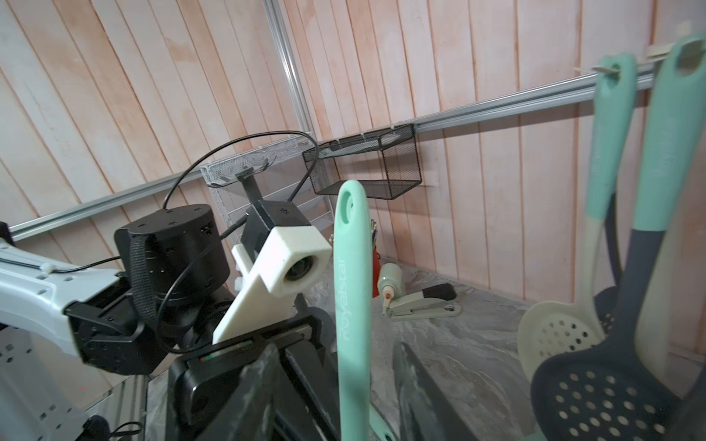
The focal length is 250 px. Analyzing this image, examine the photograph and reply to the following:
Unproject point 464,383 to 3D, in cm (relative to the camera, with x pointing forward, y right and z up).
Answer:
(41.1, 21.1, -25.8)

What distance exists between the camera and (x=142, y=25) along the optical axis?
2.099ft

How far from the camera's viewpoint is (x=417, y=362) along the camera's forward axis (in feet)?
0.26

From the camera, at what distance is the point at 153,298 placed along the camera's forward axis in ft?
0.60

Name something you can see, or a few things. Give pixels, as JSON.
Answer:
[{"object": "mint handle", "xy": [351, 268]}]

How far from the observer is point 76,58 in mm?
580

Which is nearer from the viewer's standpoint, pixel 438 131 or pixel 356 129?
pixel 438 131

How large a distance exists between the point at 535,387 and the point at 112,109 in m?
0.96

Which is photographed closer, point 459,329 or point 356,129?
point 459,329

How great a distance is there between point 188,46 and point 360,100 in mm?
509

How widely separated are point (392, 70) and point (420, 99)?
0.10 metres

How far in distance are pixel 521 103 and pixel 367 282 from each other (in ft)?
1.50

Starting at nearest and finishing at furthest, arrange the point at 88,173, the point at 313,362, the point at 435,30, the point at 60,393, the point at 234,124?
1. the point at 313,362
2. the point at 60,393
3. the point at 435,30
4. the point at 88,173
5. the point at 234,124

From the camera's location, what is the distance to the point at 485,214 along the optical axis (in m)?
0.56

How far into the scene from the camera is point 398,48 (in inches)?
22.13

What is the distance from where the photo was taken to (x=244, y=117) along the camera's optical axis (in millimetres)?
799

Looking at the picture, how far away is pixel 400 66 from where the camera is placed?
57.4 cm

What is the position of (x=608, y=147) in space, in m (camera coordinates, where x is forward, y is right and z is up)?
(0.186, 0.205, 0.050)
